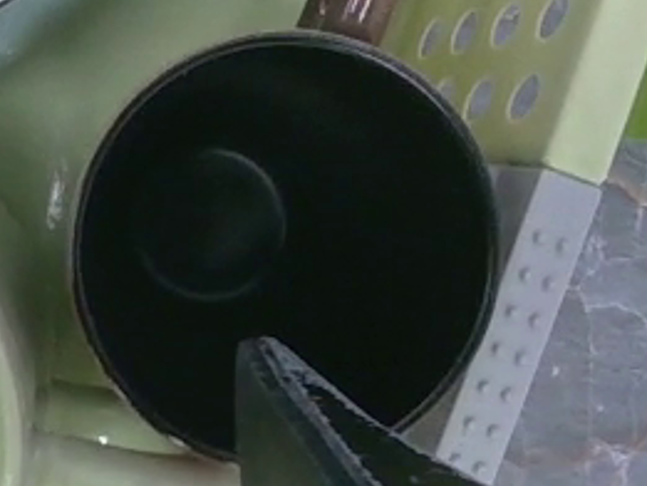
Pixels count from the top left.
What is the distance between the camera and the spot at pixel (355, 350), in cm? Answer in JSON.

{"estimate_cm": 19.3}

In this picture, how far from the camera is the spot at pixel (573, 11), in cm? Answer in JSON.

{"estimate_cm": 18.7}

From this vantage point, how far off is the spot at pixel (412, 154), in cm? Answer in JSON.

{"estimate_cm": 18.2}

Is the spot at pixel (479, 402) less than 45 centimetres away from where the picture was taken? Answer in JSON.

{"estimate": true}

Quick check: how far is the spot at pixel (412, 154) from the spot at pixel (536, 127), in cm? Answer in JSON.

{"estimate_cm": 2.1}

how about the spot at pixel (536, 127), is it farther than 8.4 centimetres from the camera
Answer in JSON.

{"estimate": true}

